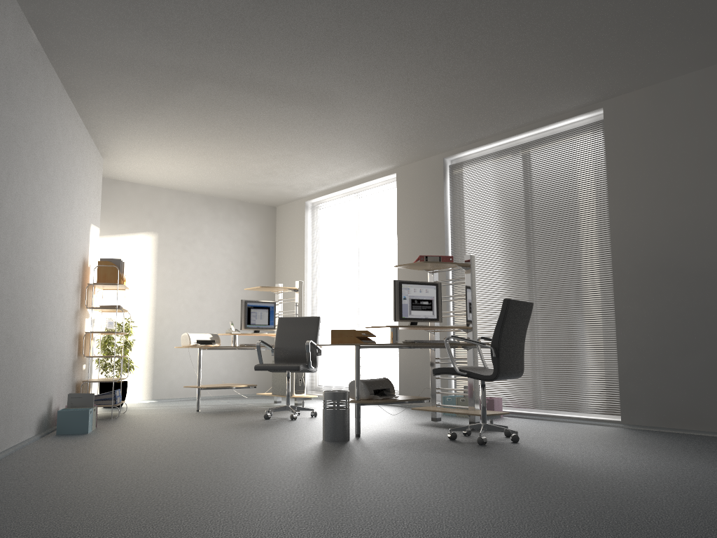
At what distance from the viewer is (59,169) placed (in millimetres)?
5392

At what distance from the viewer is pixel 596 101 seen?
5854 millimetres

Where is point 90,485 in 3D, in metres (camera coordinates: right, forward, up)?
(-1.37, 3.18, -1.11)

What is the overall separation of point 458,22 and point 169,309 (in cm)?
594

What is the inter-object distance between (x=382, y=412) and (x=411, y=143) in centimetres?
302

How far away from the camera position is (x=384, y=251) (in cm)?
812

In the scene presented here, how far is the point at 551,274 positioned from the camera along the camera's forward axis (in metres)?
6.19

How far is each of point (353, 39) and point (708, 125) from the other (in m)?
3.00

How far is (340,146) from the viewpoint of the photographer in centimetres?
711

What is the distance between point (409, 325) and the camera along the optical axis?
222 inches

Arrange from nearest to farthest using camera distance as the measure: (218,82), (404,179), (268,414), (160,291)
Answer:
(218,82) → (268,414) → (404,179) → (160,291)

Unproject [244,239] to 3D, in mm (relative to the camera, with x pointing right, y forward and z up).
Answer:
(-1764, 9626, 450)

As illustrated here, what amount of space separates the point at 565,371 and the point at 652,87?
2.70 m

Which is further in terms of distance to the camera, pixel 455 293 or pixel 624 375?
pixel 455 293

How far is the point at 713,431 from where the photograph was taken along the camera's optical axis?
4.89m

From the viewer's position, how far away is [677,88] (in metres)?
5.32

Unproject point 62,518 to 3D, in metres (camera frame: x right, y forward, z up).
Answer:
(-1.21, 2.55, -1.02)

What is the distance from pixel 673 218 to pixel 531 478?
3.05 metres

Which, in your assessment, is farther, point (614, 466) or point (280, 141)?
point (280, 141)

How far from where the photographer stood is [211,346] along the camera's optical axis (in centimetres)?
692

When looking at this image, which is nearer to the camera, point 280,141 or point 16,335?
point 16,335

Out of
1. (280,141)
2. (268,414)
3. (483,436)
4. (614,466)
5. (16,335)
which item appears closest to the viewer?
(614,466)

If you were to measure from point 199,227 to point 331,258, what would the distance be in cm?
201
